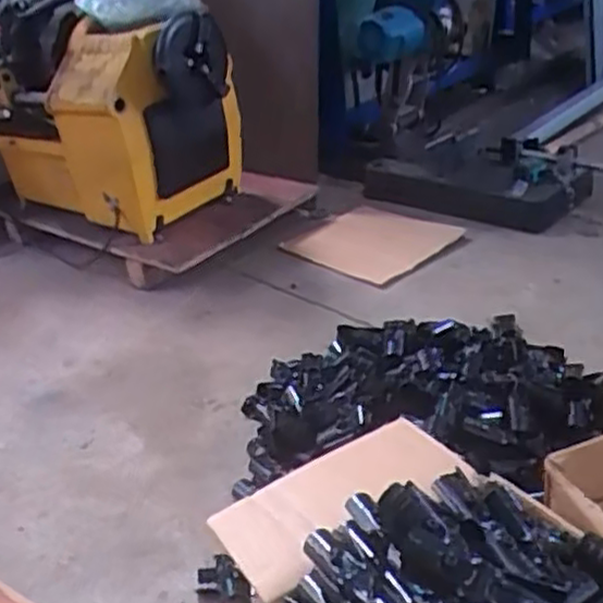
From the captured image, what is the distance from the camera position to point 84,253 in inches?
64.23

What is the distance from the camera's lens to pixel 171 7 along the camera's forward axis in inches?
56.18

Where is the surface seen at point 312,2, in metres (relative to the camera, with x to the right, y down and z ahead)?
(0.022, -0.581, 1.537)

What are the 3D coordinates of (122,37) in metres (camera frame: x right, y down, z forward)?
(-0.315, -0.465, 1.393)

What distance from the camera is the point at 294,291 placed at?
1.47m

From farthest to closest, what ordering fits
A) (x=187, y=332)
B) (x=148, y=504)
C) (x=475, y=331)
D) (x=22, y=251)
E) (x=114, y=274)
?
(x=22, y=251) > (x=114, y=274) > (x=187, y=332) > (x=475, y=331) > (x=148, y=504)

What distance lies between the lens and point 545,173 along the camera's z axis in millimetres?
1599

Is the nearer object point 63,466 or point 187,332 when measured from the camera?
point 63,466

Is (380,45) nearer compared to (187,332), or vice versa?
(187,332)

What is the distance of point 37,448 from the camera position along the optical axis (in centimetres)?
116.8

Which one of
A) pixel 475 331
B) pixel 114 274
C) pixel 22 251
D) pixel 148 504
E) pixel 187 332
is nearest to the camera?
pixel 148 504

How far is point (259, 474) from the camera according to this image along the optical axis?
1.03 m

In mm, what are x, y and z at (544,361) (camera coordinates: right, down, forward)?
(348, 86, 1126)

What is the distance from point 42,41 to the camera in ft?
4.93

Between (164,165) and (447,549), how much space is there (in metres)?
1.01

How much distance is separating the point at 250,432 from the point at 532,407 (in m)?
0.39

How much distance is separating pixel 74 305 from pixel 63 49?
0.48 m

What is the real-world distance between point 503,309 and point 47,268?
3.149 ft

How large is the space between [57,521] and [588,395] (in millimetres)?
727

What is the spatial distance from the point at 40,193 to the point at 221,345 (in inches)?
23.76

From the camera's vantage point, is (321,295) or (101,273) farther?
(101,273)

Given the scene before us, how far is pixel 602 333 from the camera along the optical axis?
123.7cm

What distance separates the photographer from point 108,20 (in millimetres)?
1425
